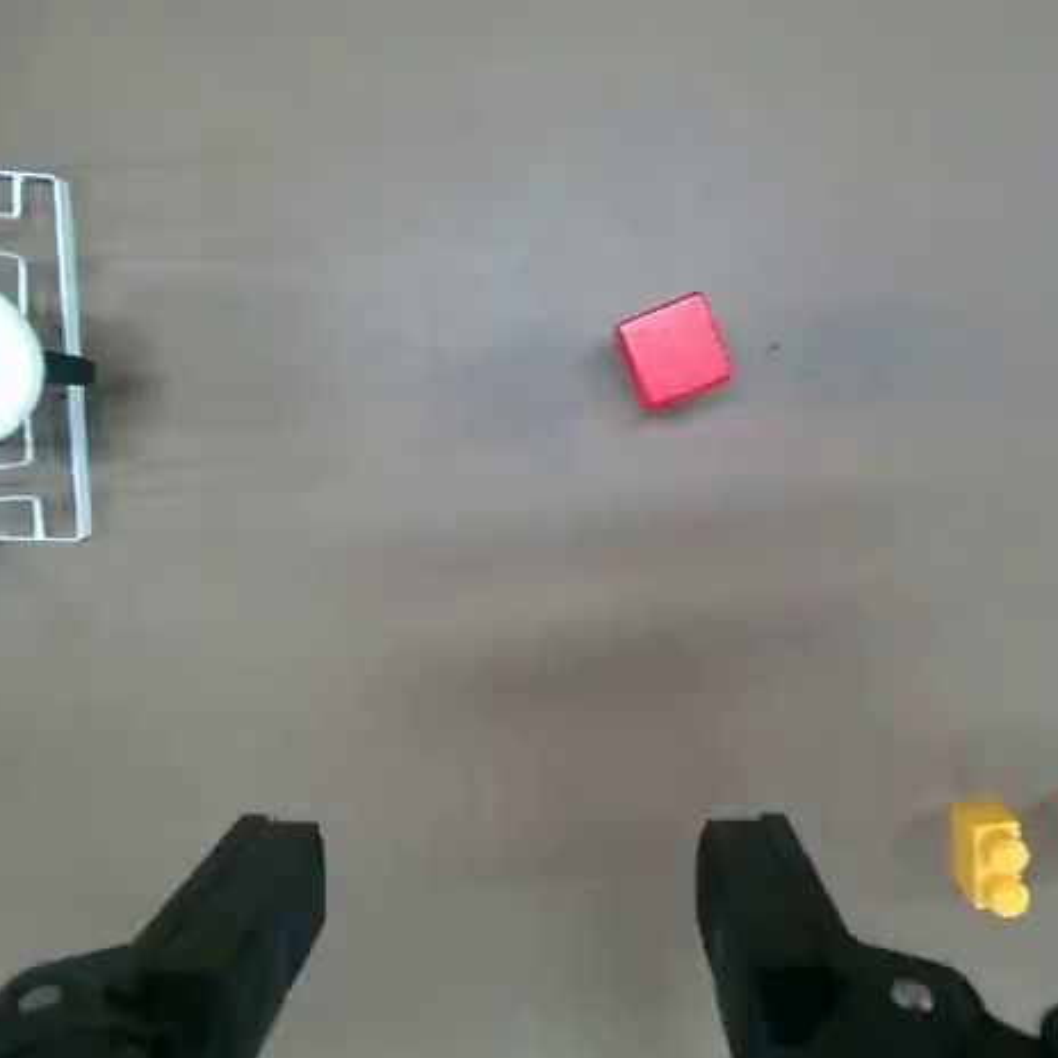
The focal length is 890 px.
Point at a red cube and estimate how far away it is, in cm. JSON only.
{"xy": [673, 354], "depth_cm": 45.6}
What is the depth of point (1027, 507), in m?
0.585
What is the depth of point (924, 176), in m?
0.546
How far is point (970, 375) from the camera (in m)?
0.569
